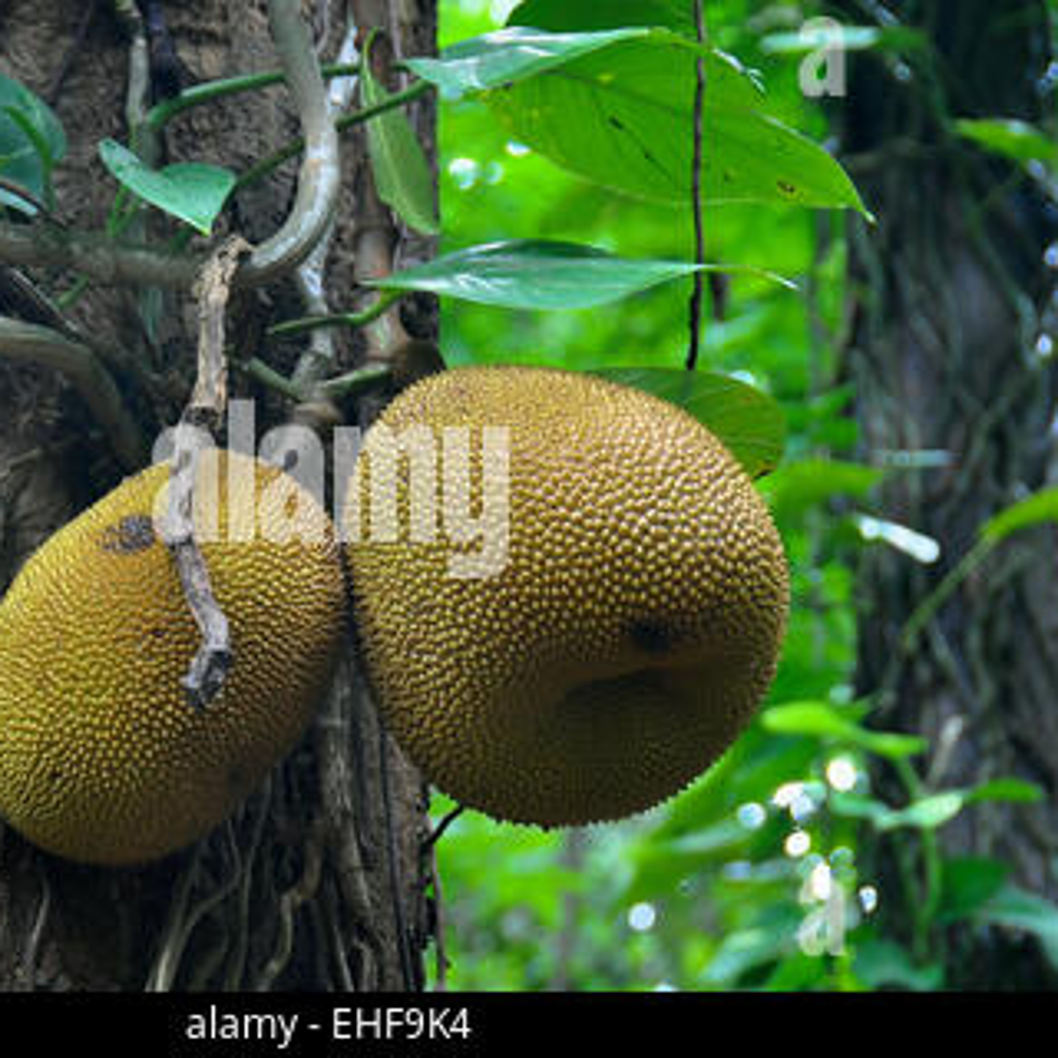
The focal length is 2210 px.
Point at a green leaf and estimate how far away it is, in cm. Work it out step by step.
Pixel: (656, 127)
Opposite edges: (490, 94), (848, 176)
Size in the image = √((848 - 490)² + (176 - 94)²) = 367 px
True size ≈ 24.7 cm
Distance from the camera = focal length · true size / size in the image = 2210 · 24.7 / 367 = 148.7 cm
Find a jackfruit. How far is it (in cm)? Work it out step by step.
Pixel: (560, 590)
Opposite edges: (431, 378), (679, 788)
Size in the image = √((679 - 431)² + (788 - 378)²) = 479 px
True size ≈ 28.2 cm
Distance from the camera = focal length · true size / size in the image = 2210 · 28.2 / 479 = 130.1 cm
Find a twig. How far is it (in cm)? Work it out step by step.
Pixel: (186, 474)
Opposite edges: (196, 705), (229, 239)
Size in the image = √((229 - 196)² + (705 - 239)²) = 467 px
True size ≈ 25.4 cm
Distance from the camera = focal length · true size / size in the image = 2210 · 25.4 / 467 = 120.2 cm
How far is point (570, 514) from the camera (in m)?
1.267
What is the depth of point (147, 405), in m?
1.442
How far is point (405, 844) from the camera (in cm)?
154.2
